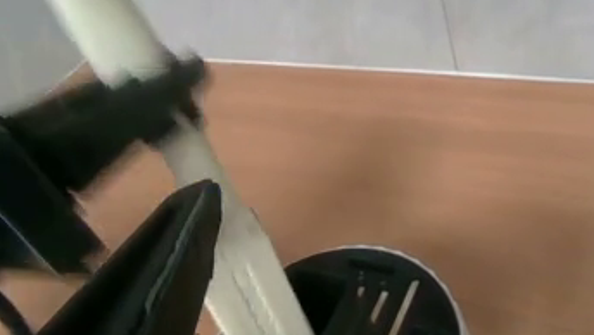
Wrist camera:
[request] Is distance camera to pixel [385, 230] smaller than 300 mm?
A. Yes B. No
[reply] B. No
[request] Tell me how far into the scene pixel [468, 82] sits, measured from the camera.
A. 398 mm B. 688 mm
[reply] B. 688 mm
[request] Which of pixel [106, 102] and pixel [104, 304] is at the greater distance from the camera?
A. pixel [106, 102] B. pixel [104, 304]
[reply] A. pixel [106, 102]
[request] Depth reading at pixel [285, 233]?
A. 627 mm B. 1262 mm
[reply] A. 627 mm
[request] Pixel [156, 97] is how far from the camera?
A. 258 mm B. 437 mm
[reply] A. 258 mm
[request] distance from pixel [468, 82] to pixel [106, 102]?
A. 333 mm B. 210 mm C. 132 mm D. 530 mm
[reply] D. 530 mm
